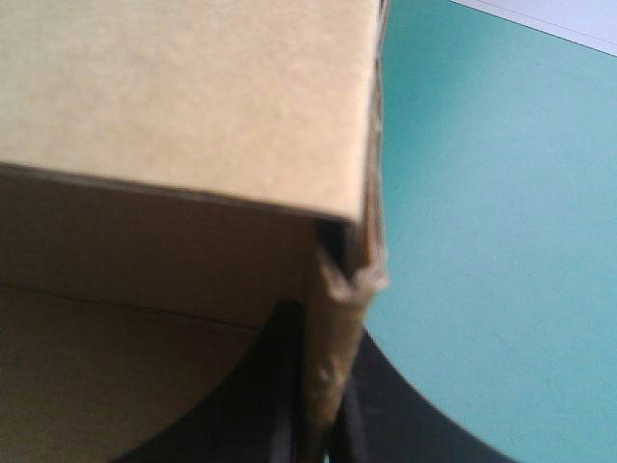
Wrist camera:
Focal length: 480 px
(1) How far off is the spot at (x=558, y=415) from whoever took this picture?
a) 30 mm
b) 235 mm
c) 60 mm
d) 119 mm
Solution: b
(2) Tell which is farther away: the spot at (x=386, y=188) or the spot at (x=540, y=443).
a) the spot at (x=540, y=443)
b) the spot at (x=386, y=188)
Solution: b
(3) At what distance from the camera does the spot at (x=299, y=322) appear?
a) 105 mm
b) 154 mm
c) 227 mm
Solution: a
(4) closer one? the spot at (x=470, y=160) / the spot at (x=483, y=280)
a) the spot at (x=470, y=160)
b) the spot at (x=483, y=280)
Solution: b
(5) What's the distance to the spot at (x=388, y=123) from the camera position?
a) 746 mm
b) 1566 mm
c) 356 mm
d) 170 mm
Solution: c
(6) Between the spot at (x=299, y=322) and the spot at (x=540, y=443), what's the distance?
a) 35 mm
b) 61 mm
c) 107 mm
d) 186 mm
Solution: d
